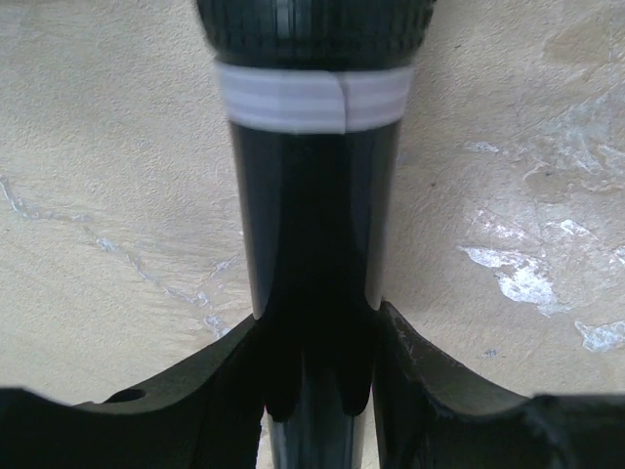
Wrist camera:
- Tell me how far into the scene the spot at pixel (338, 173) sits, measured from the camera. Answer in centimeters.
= 9.3
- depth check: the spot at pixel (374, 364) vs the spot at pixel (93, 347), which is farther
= spot at pixel (93, 347)
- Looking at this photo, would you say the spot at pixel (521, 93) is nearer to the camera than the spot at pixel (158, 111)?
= yep
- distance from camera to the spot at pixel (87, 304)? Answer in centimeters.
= 18.1
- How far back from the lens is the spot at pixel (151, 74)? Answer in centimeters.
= 12.6
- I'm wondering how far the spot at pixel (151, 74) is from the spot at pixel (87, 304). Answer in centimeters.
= 10.4
